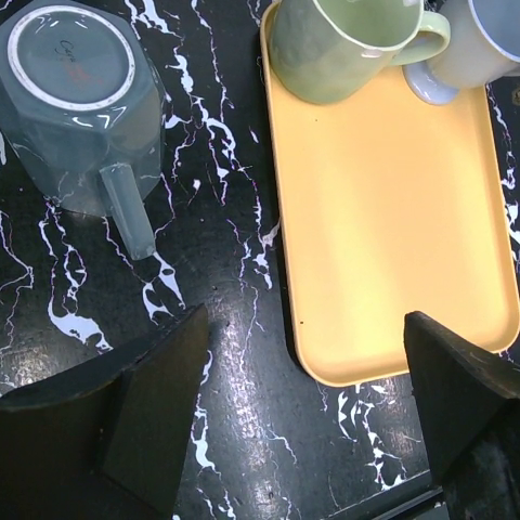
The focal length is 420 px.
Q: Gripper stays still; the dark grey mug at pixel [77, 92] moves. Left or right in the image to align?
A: right
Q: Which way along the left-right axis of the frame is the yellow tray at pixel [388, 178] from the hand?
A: right
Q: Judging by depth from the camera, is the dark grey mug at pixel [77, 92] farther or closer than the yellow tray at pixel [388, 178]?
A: closer
